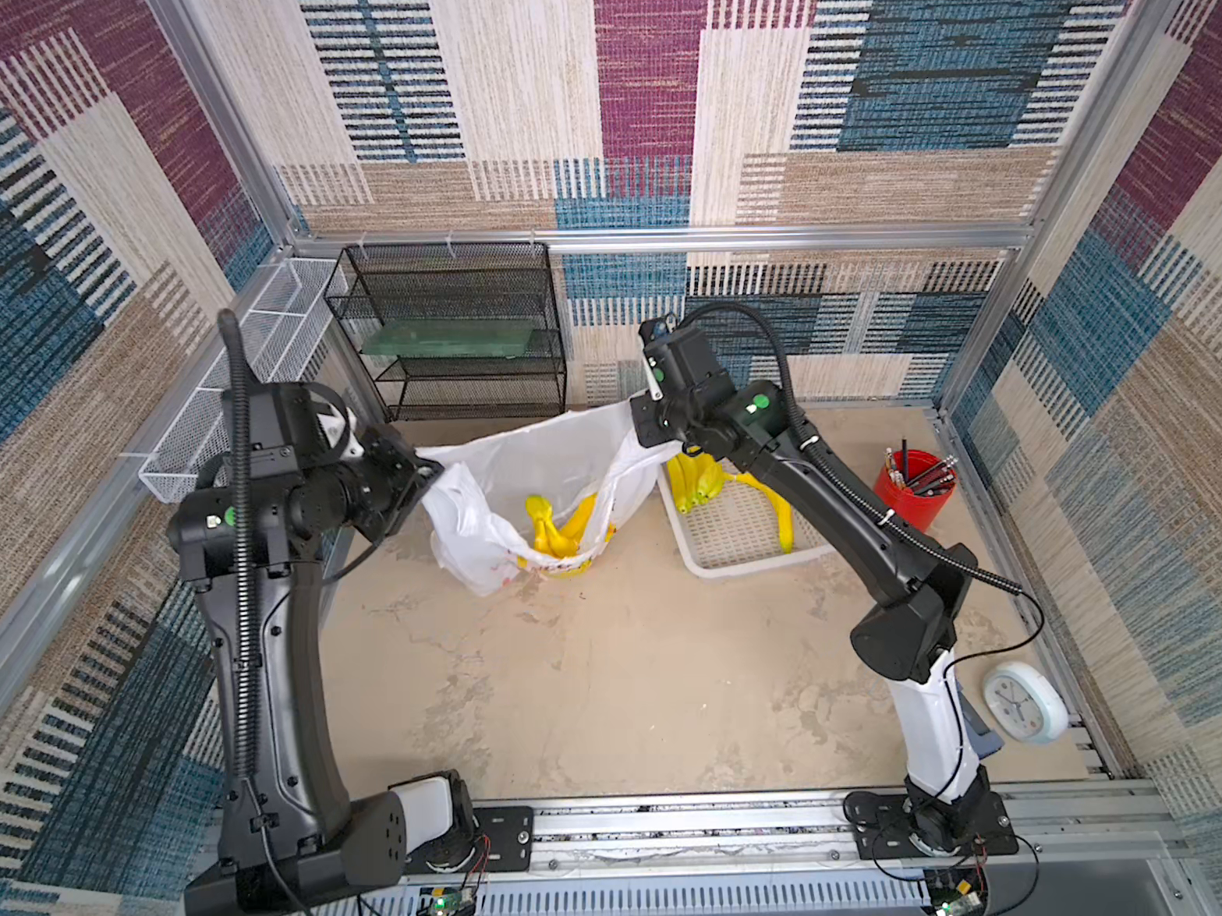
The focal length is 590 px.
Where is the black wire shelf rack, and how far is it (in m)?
(479, 323), 1.101 m
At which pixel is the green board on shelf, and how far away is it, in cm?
(393, 337), 100.5 cm
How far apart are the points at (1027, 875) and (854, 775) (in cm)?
21.4
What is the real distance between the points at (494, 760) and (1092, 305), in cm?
107.7
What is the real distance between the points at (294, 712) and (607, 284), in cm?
84.4
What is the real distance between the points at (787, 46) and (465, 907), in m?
1.15
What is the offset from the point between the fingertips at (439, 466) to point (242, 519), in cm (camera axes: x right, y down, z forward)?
-3.9, 3.5, -26.4
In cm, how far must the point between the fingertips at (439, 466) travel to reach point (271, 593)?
28.4
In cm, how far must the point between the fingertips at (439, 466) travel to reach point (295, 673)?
30.0
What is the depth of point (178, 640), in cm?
72.6
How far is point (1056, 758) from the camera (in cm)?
80.8
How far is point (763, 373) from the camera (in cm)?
121.8
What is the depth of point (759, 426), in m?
0.56
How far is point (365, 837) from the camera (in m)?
0.39
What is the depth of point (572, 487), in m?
1.02
